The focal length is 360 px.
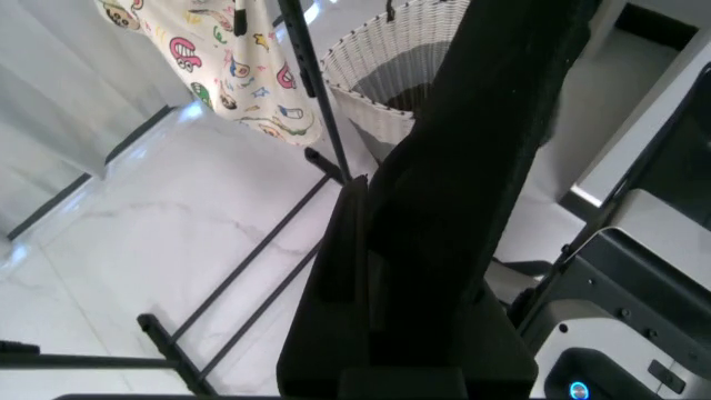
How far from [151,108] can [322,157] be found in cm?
70.2

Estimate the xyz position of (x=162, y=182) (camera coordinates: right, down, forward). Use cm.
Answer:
(-68.4, -7.1, 128.5)

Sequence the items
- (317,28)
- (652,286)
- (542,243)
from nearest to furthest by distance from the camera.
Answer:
(652,286)
(542,243)
(317,28)

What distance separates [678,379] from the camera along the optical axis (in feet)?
0.982

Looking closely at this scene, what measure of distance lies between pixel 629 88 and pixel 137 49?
1.661 meters

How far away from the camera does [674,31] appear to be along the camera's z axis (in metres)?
1.219

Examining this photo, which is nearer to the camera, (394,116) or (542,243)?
(394,116)

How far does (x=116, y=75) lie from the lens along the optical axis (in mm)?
1197

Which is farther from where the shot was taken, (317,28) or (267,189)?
(317,28)

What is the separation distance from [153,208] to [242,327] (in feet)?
1.787

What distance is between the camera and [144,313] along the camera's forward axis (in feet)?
3.550

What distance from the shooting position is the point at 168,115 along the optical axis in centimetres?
140.5

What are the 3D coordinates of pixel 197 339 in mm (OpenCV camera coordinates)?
(-456, 398, 1045)

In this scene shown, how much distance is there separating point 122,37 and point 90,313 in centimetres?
87.6

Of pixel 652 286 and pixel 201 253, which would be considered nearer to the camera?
pixel 652 286

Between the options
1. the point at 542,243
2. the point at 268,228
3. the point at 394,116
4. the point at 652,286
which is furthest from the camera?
the point at 268,228

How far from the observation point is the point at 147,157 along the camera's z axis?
1334mm

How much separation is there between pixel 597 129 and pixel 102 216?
1.699 meters

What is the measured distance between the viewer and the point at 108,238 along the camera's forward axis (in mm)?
1215

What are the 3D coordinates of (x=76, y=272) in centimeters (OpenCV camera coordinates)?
(-91.2, 23.0, 117.2)

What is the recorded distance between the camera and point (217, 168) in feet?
4.234

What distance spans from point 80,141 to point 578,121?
1679mm

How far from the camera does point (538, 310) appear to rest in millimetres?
338
